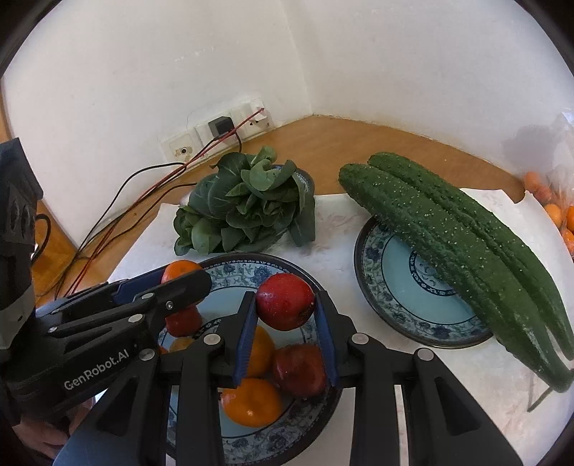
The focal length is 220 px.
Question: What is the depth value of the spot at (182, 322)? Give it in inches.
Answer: I'd estimate 5.7 in.

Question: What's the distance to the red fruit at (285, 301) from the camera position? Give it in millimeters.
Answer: Its depth is about 105 mm.

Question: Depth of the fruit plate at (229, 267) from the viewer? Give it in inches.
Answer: 7.5 in.

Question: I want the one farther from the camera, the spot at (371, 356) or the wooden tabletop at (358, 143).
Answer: the wooden tabletop at (358, 143)

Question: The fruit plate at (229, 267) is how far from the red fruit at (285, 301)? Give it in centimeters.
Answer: approx 9.9 cm

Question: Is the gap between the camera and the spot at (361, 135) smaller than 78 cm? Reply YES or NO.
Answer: YES

